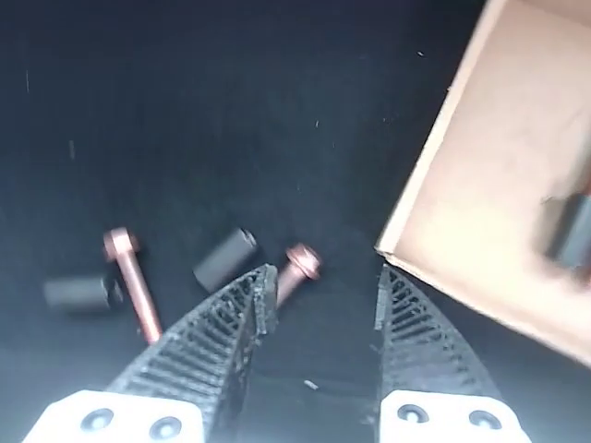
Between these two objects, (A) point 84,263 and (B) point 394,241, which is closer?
(B) point 394,241

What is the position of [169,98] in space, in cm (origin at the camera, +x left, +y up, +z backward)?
(7.0, 6.7, -24.0)

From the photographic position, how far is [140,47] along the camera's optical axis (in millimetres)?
244

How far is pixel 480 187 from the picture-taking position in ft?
0.69

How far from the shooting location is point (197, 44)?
0.24m

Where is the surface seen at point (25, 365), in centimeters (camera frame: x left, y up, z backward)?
(15.5, -8.7, -24.5)

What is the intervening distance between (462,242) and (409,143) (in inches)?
2.25

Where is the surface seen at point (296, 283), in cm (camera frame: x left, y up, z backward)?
(-0.3, -3.6, -22.0)

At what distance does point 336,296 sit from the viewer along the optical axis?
221mm

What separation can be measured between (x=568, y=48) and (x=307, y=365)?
20.8 centimetres

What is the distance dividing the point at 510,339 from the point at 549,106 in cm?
11.7

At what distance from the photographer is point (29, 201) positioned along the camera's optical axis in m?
0.25

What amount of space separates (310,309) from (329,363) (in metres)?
0.03

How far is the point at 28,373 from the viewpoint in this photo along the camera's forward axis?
9.60 inches

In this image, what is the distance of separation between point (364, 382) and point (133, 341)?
0.13m

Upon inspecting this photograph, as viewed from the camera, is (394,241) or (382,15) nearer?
(394,241)

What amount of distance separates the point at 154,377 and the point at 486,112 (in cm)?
19.8

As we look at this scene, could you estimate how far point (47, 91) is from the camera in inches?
9.85

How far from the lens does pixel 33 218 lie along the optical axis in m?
0.25

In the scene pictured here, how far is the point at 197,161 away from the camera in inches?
9.27
